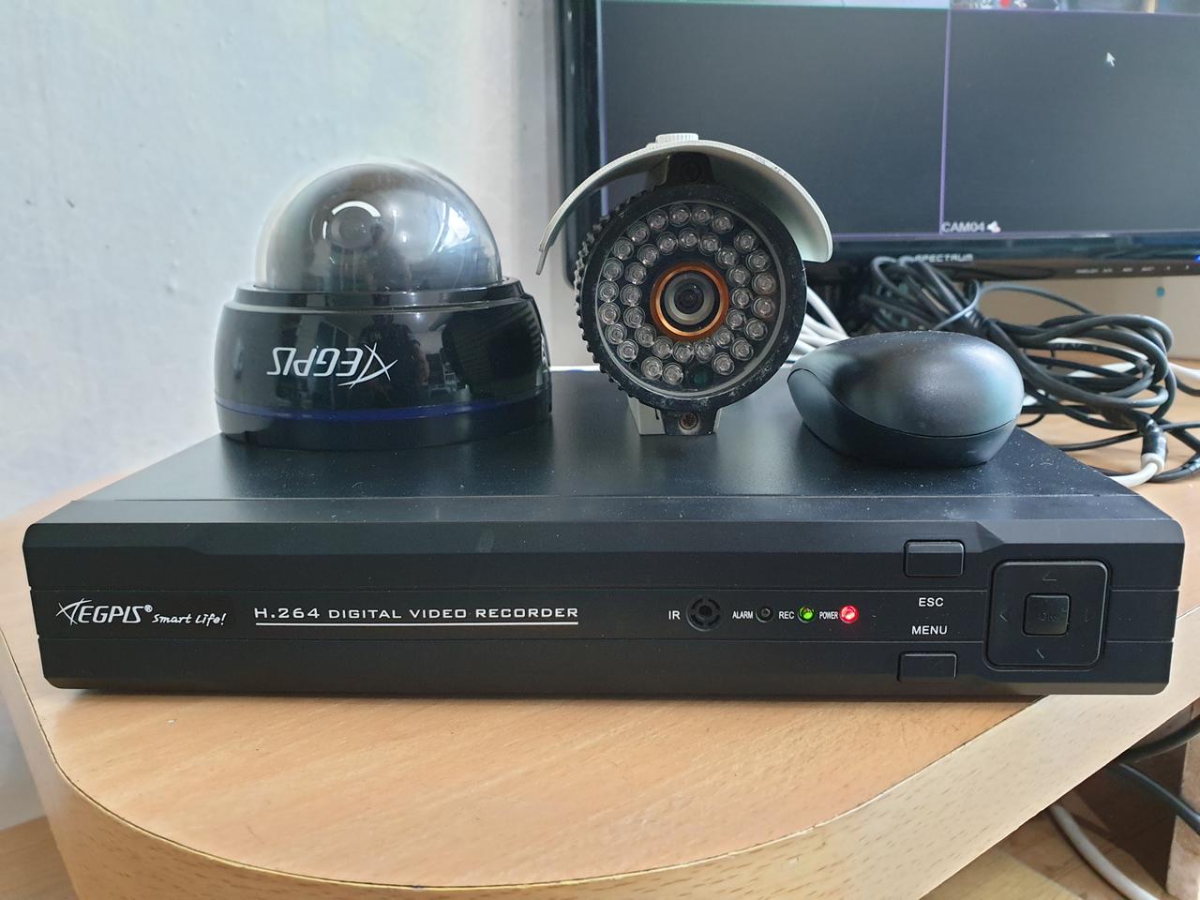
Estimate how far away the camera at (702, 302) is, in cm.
28.1
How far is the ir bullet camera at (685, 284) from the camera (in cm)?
28.1
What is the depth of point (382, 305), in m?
0.25
